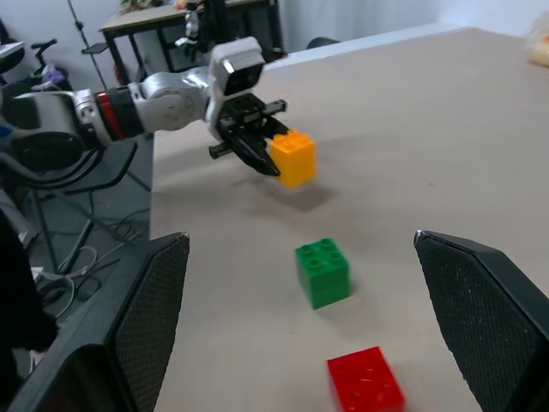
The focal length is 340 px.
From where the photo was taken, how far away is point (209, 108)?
35.2cm

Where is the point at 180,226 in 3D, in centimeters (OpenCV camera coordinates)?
(-9.3, 2.1, 35.1)

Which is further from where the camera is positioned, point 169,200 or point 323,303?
point 169,200

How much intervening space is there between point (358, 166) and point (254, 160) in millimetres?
130

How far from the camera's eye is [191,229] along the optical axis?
1.127 feet

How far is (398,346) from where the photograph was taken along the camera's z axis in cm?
21.5

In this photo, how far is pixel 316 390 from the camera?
199 mm

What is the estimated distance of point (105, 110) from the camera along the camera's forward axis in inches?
14.28

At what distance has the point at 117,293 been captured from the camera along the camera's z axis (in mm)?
65

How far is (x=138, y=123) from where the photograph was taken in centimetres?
37.7

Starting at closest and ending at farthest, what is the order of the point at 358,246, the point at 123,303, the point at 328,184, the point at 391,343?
the point at 123,303 → the point at 391,343 → the point at 358,246 → the point at 328,184

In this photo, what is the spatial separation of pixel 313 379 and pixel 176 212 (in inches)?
9.12

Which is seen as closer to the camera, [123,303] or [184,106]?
[123,303]

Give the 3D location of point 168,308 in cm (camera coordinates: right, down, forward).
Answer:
(-2.5, 2.5, 8.1)

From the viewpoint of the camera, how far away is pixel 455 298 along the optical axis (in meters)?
0.081

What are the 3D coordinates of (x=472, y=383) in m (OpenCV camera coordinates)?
(0.044, 0.039, 0.075)

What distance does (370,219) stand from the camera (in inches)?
12.44

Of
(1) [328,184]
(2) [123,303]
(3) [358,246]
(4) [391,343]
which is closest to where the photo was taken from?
(2) [123,303]

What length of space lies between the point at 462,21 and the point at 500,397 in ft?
3.494

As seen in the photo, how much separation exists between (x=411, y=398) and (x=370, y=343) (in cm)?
3.8

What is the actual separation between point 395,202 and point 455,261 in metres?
0.262

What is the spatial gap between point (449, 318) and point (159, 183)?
396 mm

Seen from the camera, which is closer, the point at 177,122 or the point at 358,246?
the point at 358,246
